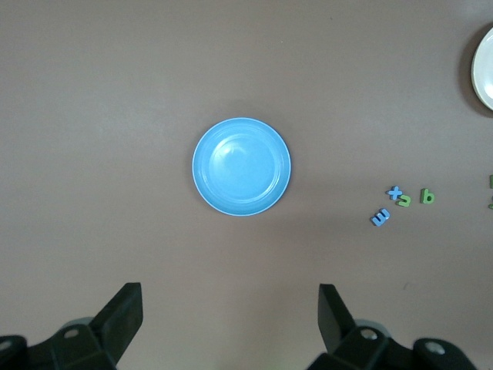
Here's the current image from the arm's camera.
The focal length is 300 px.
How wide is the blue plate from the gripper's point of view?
20.1 cm.
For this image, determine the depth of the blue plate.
62.4 cm.
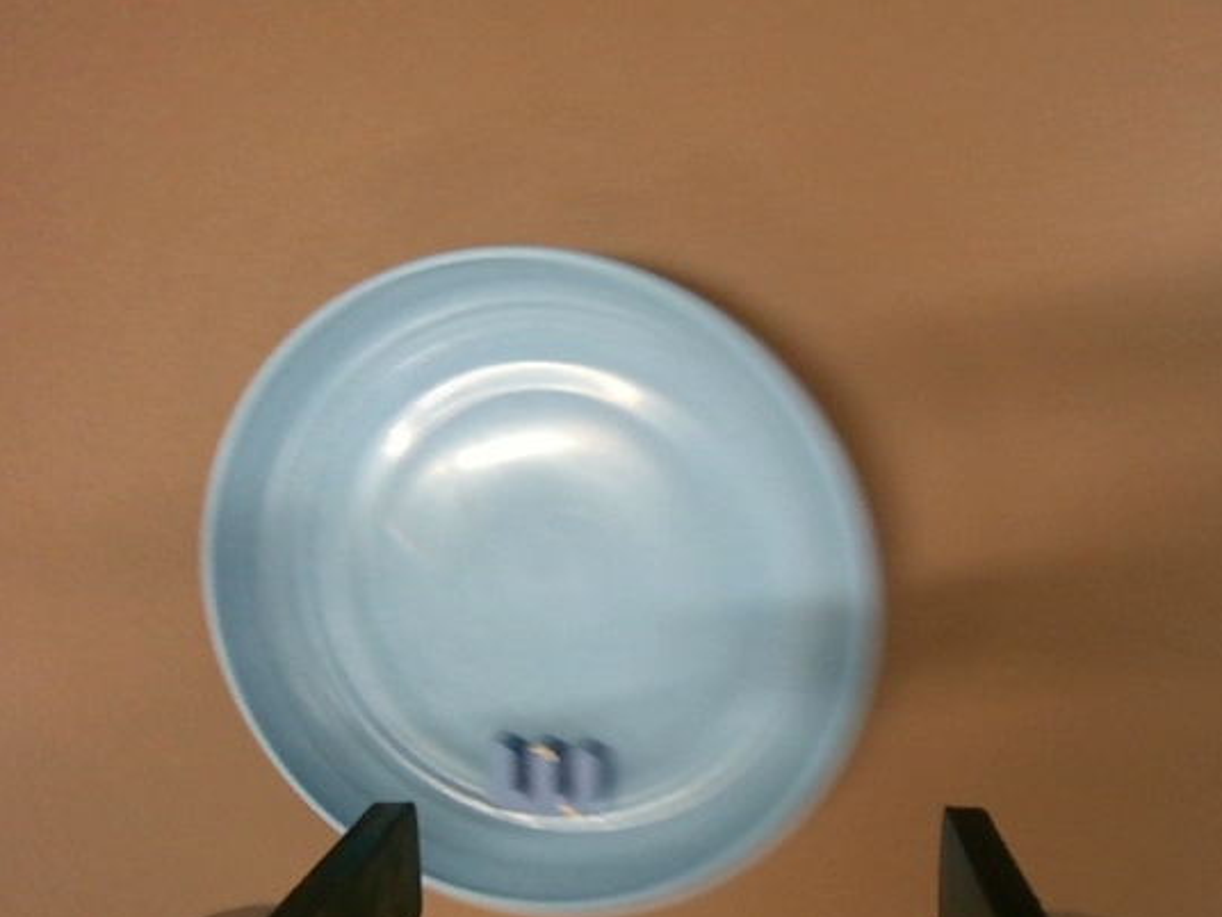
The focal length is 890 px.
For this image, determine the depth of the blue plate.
27.3 cm.
